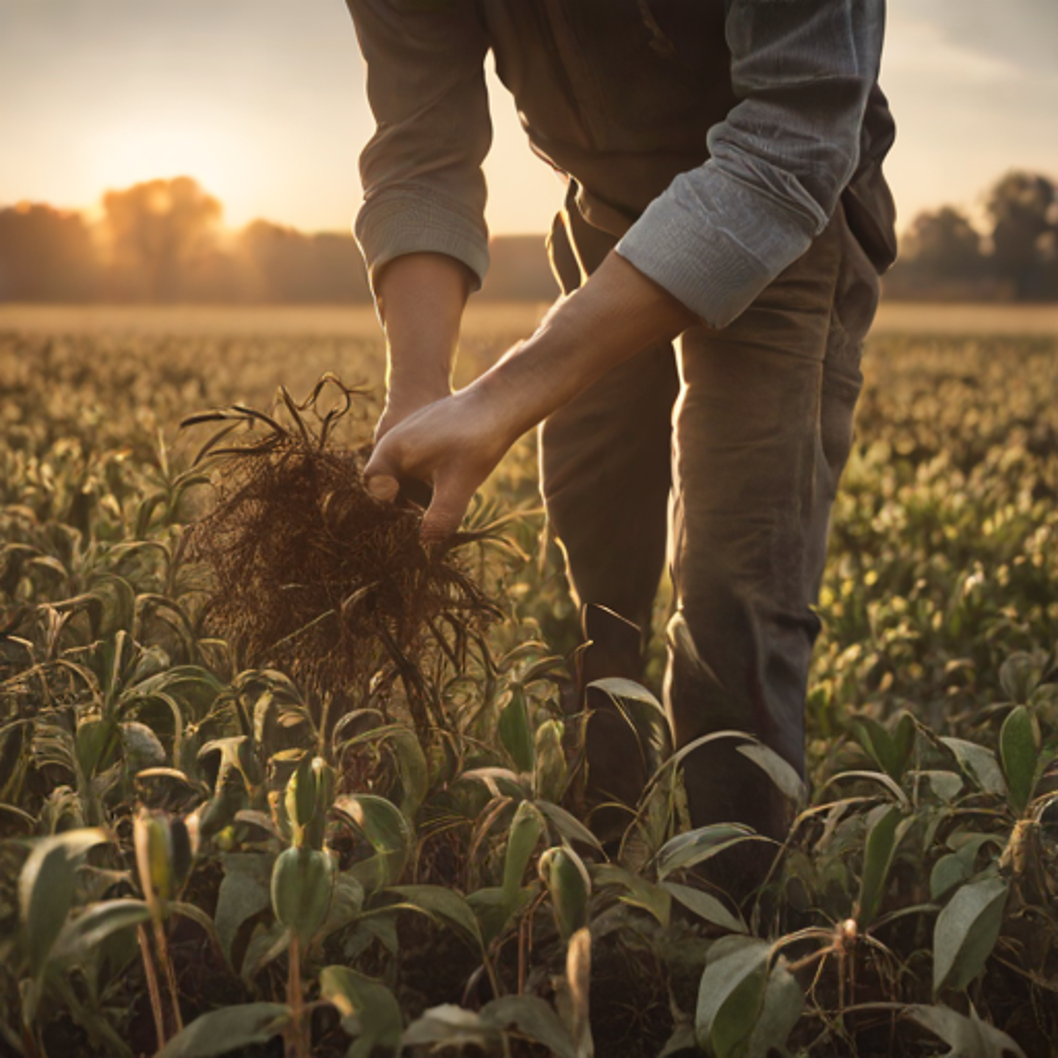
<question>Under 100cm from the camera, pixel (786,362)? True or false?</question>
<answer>false</answer>
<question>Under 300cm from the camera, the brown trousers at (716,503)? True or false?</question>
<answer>true</answer>
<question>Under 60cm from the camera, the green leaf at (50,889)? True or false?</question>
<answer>false</answer>
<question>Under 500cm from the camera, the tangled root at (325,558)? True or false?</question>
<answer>true</answer>
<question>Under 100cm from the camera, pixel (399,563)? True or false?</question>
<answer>false</answer>
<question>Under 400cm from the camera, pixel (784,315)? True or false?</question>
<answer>true</answer>
